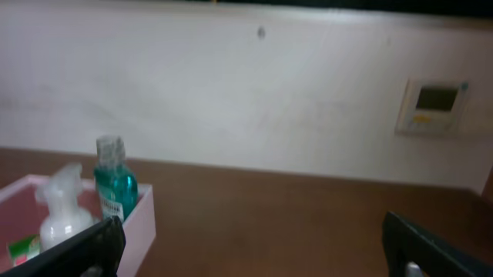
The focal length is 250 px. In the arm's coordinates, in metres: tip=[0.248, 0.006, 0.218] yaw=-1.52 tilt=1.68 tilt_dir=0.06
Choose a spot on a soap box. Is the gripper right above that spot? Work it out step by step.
Soap box: pixel (23, 212)
Spot straight below the gripper: below the picture
Offset right in the picture ~ -0.315 m
Offset up in the picture ~ 0.229 m
Picture right, in the arm's axes = (cos(yaw), sin(yaw)) = (cos(-1.52), sin(-1.52)) = (0.051, -0.999)
Picture up, in the arm's axes = (-sin(yaw), cos(yaw)) = (0.999, 0.051)
Move = offset right * picture right + offset up * picture up = -0.315 * (0.051, -0.999) + 0.229 * (0.999, 0.051) = (0.213, 0.326) m
Goal = tip + move = (0.248, 0.006) + (0.213, 0.326) = (0.461, 0.332) m
Distance to move = sqrt(0.213**2 + 0.326**2) = 0.389 m
Lined up (within 0.02 m)? 0.389 >= 0.02, so no
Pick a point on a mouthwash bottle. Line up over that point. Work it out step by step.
Mouthwash bottle: pixel (113, 175)
Spot straight below the gripper: below the picture
Offset right in the picture ~ -0.167 m
Offset up in the picture ~ 0.216 m
Picture right, in the arm's axes = (cos(yaw), sin(yaw)) = (cos(-1.52), sin(-1.52)) = (0.051, -0.999)
Picture up, in the arm's axes = (-sin(yaw), cos(yaw)) = (0.999, 0.051)
Move = offset right * picture right + offset up * picture up = -0.167 * (0.051, -0.999) + 0.216 * (0.999, 0.051) = (0.207, 0.178) m
Goal = tip + move = (0.248, 0.006) + (0.207, 0.178) = (0.455, 0.184) m
Distance to move = sqrt(0.207**2 + 0.178**2) = 0.273 m
Lined up to begin with (within 0.02 m)? 0.273 >= 0.02, so no
